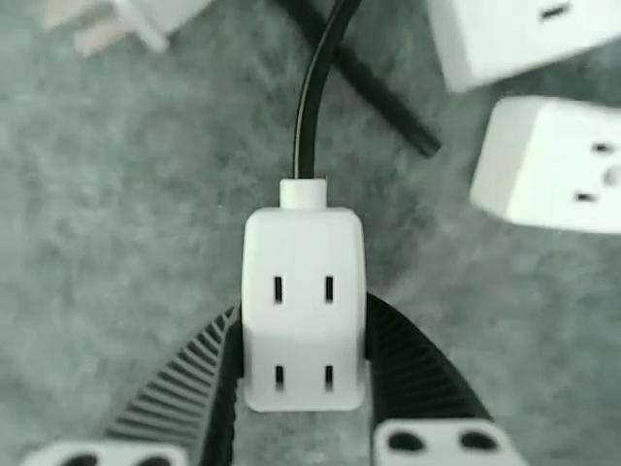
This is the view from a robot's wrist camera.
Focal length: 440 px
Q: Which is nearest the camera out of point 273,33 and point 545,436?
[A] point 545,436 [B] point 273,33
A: B
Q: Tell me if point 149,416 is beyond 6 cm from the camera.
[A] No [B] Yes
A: B
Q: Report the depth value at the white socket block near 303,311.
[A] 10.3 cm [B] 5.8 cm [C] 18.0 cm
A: A
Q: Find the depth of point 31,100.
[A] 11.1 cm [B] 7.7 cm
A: A
